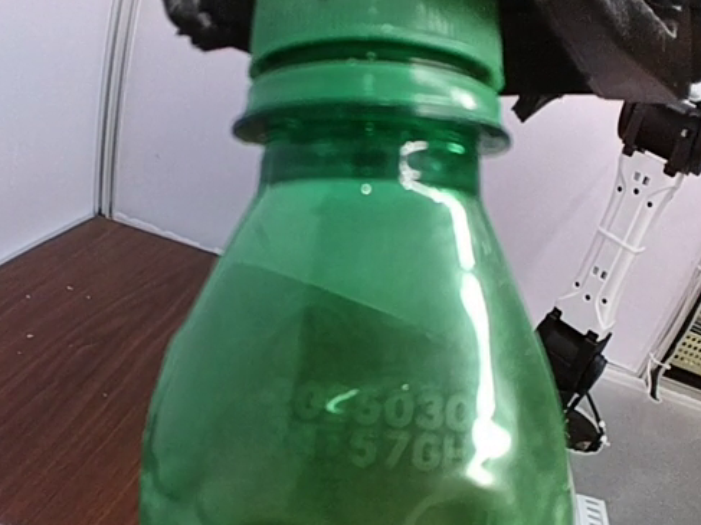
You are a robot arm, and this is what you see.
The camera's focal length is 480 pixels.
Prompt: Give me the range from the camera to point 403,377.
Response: Its depth is about 2.1 inches.

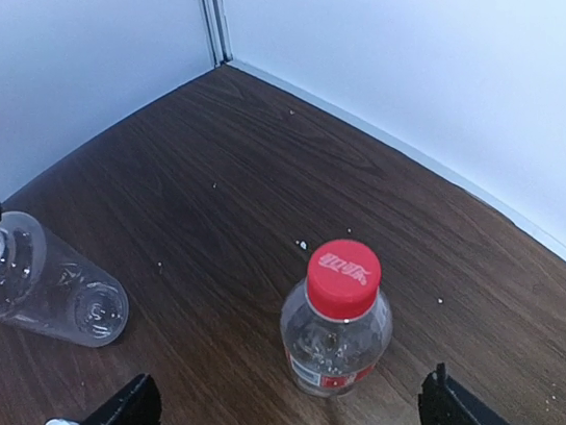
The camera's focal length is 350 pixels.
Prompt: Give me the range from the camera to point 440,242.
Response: Its depth is about 12.7 inches.

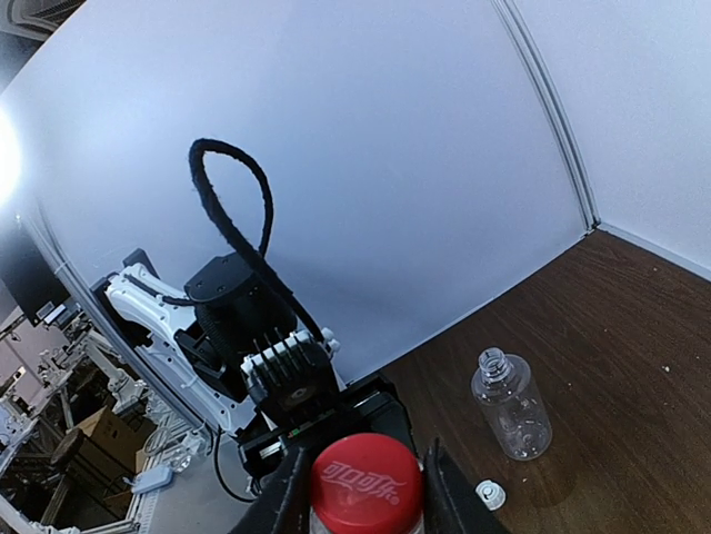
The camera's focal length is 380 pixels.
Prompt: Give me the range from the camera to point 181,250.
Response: Its depth is about 25.4 inches.

